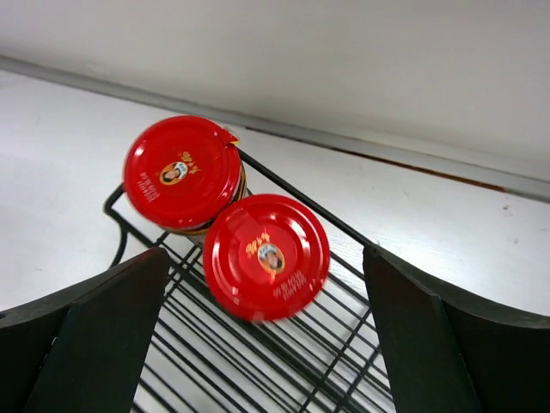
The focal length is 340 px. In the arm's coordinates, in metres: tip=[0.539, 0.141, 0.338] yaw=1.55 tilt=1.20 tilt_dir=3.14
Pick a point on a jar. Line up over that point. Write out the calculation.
Jar: at (266, 253)
Going straight down, the gripper lands at: (268, 262)
Error right in the picture ≈ -0.001 m
Error up in the picture ≈ 0.004 m
Picture right, in the arm's axes = (cos(yaw), sin(yaw)) = (cos(1.55), sin(1.55)) = (0.021, 1.000)
Picture up, in the arm's axes = (-sin(yaw), cos(yaw)) = (-1.000, 0.021)
Move = error right × picture right + error up × picture up = -0.001 × (0.021, 1.000) + 0.004 × (-1.000, 0.021) = (-0.004, -0.001) m
Target = tip + move = (0.539, 0.141) + (-0.004, -0.001) = (0.535, 0.140) m
Length of the move = √((-0.004)² + (-0.001)²) = 0.004 m
Lined up before the move (within 0.02 m)? 0.004 < 0.02, so yes
